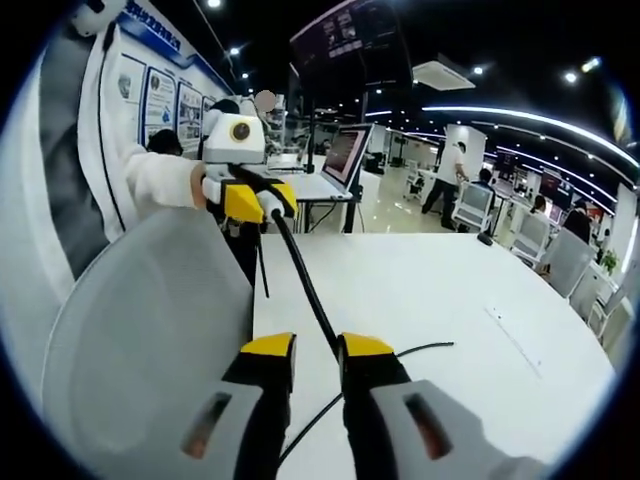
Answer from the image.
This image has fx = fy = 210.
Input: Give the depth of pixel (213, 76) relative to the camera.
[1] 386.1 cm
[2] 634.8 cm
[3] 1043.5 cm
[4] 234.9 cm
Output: [4]
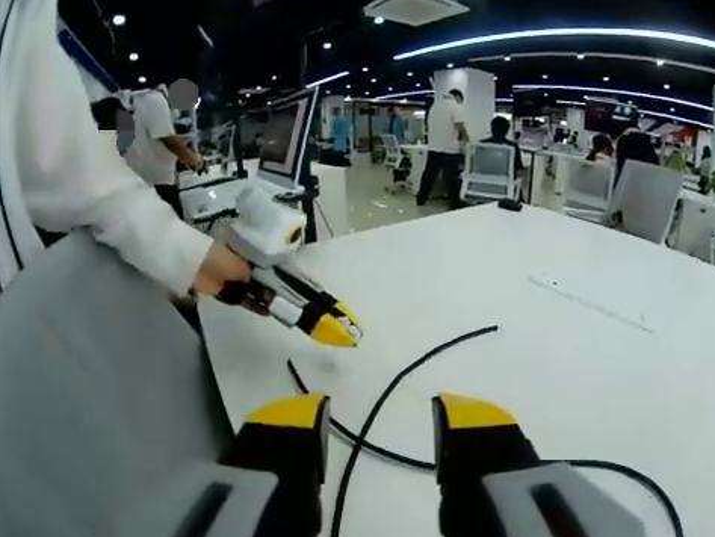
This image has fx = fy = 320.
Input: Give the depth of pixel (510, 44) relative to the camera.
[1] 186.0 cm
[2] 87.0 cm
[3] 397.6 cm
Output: [3]
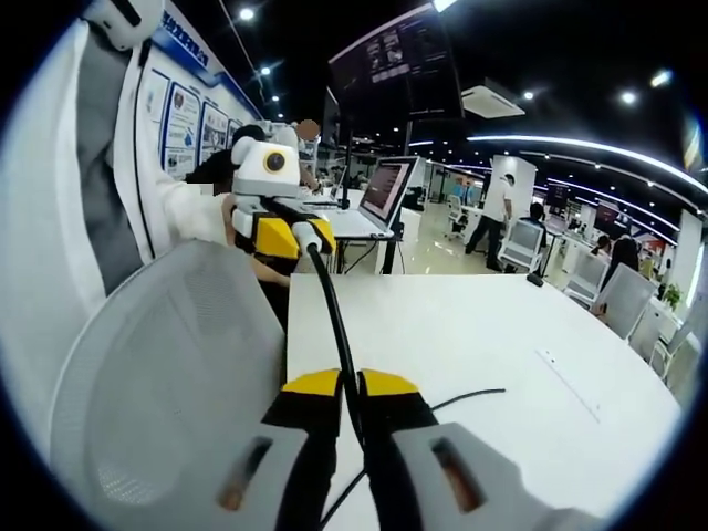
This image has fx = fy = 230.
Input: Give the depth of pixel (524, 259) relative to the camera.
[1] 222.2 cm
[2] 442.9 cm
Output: [1]
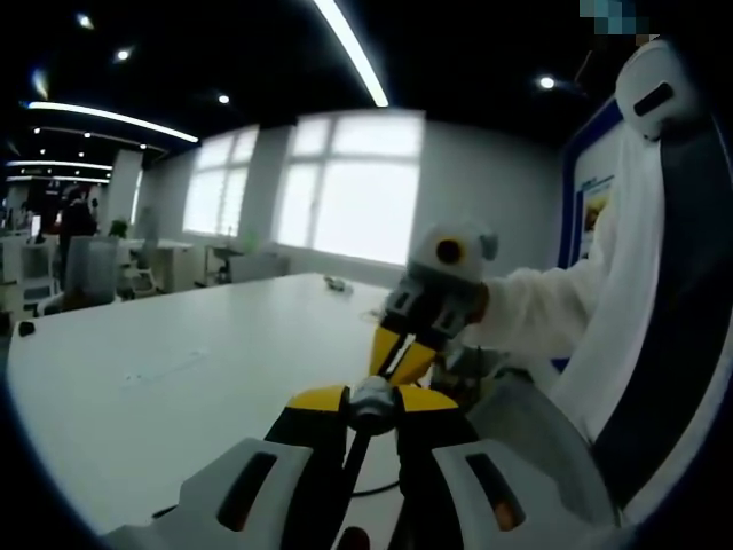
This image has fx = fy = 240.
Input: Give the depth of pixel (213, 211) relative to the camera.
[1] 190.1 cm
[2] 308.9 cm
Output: [2]
